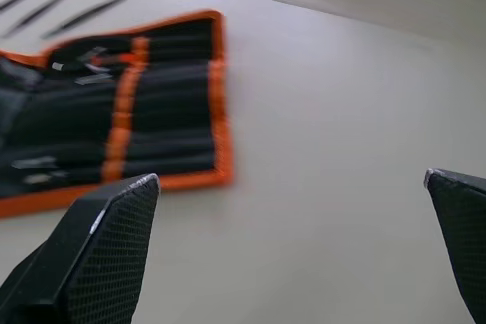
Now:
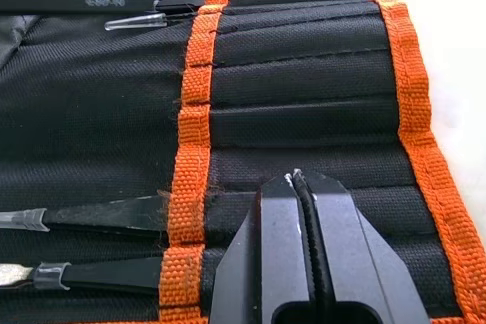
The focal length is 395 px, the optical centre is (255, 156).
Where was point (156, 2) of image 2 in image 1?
[105, 68]
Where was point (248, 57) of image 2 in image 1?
[147, 91]
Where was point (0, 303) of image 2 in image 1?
[34, 190]
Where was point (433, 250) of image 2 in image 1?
[211, 153]
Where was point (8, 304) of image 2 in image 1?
[38, 190]
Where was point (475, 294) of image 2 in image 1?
[222, 166]
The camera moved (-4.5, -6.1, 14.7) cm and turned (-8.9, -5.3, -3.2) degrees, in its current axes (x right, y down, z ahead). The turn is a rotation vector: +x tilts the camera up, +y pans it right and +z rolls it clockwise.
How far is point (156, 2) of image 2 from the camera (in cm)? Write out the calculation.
Match in image 1: (105, 68)
Lens distortion: small
Corrected for the turn = (105, 68) rotated by (8.9, 5.3, 3.2) degrees = (146, -3)
Disparity in x = 146 − 156 = -10 px
Pixels from centre = 146 − 255 = -109 px
Depth = (focal length × move right − pixels from centre × move ahead) / disparity = (395 × (-4.5) − (-109) × 14.7) / (-10) = (-1777.5 − (-1602.3)) / (-10) = -175.2 / (-10) = 17.5 cm
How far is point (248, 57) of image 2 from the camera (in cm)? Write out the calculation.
Match in image 1: (147, 91)
Lens distortion: small
Corrected for the turn = (147, 91) rotated by (8.9, 5.3, 3.2) degrees = (188, 23)
Disparity in x = 188 − 248 = -60 px
Pixels from centre = 188 − 255 = -67 px
Depth = (focal length × move right − pixels from centre × move ahead) / disparity = (395 × (-4.5) − (-67) × 14.7) / (-60) = (-1777.5 − (-984.9)) / (-60) = -792.6 / (-60) = 13.2 cm
